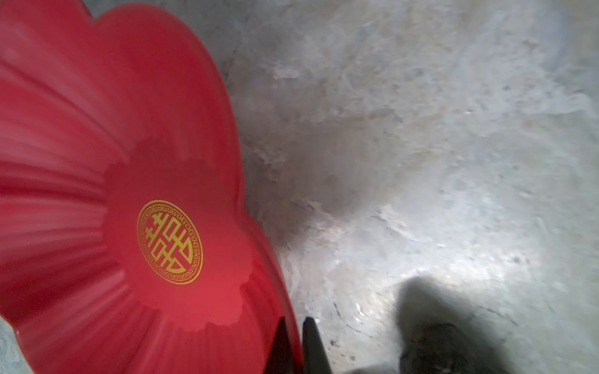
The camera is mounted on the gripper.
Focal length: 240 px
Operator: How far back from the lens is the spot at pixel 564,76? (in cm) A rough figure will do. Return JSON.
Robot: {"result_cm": 9}
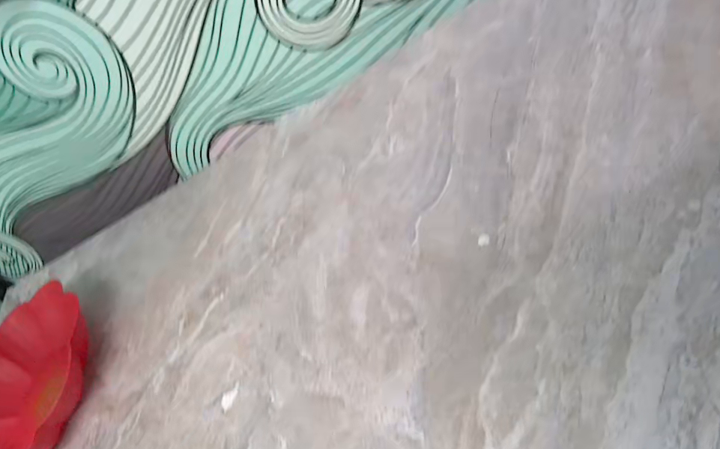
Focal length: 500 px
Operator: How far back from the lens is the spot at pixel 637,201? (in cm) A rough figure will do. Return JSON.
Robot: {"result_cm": 32}
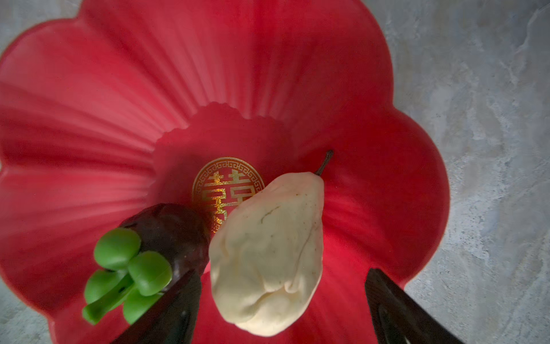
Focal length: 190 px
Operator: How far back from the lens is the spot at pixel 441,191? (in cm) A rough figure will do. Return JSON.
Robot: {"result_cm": 9}
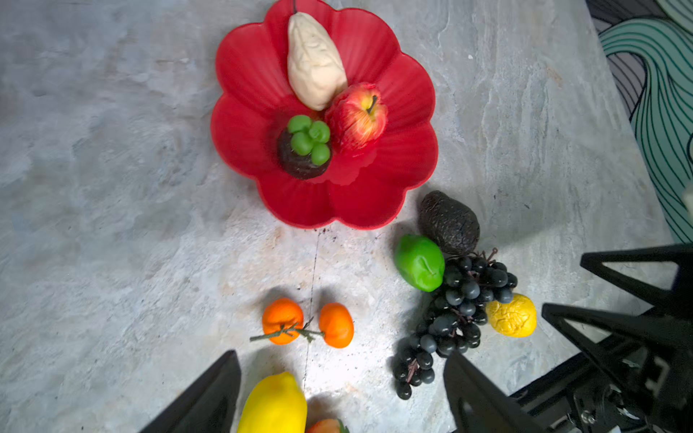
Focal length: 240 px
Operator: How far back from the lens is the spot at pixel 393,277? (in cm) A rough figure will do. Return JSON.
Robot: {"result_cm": 31}
